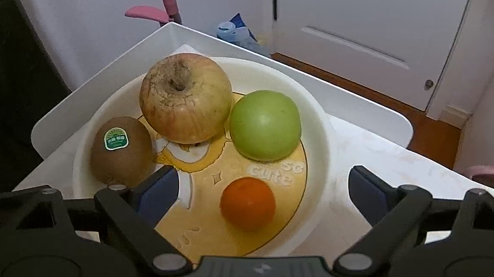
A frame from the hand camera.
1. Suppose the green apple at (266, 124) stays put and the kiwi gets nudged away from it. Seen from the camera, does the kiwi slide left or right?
left
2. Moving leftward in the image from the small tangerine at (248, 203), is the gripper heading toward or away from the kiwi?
toward
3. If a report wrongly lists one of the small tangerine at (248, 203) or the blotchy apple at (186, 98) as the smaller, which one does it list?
the blotchy apple
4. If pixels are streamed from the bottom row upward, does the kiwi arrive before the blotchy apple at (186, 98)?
yes
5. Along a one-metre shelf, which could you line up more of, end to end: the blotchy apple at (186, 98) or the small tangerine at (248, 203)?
the small tangerine
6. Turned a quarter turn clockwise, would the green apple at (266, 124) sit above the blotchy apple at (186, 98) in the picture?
no
